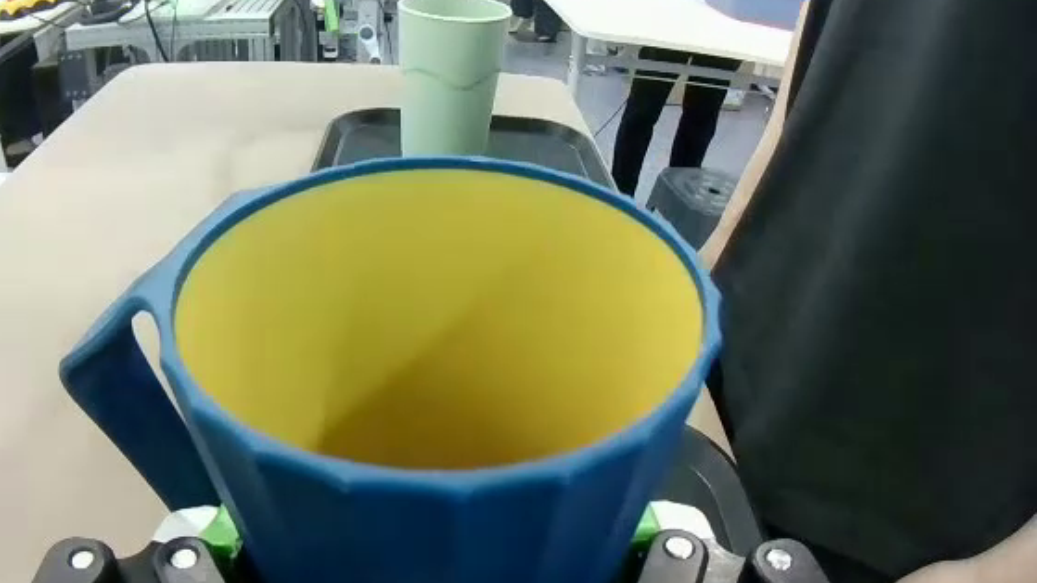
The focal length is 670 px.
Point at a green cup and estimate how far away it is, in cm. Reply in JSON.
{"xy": [449, 32], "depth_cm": 46.3}
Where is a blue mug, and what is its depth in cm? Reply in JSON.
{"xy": [436, 362], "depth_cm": 13.5}
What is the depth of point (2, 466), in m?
0.309
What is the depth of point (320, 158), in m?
0.581
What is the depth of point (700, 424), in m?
0.378
